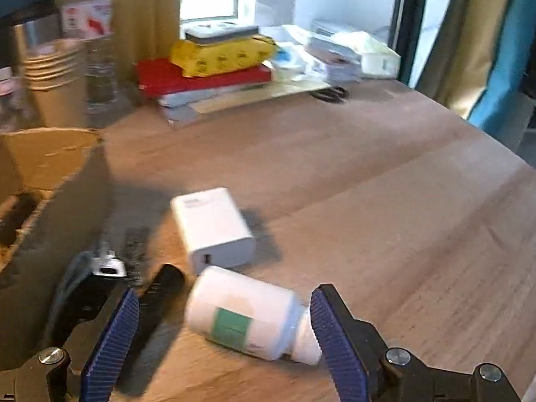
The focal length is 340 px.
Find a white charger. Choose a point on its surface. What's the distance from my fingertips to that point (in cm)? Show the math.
Where the fingertips would meet: at (226, 292), depth ≈ 12.9 cm
White charger: at (215, 234), depth ≈ 22.7 cm
Forward = object depth − fingertip depth = 22.7 − 12.9 = 9.8 cm
Right of the fingertips ≈ -0.6 cm
Down from the fingertips ≈ -1.3 cm
Straight-line distance = √(forward² + right² + down²) = √(9.8² + (-0.6)² + (-1.3)²) = 9.9 cm
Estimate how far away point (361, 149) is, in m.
0.356
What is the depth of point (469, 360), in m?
0.165
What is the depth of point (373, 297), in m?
0.214
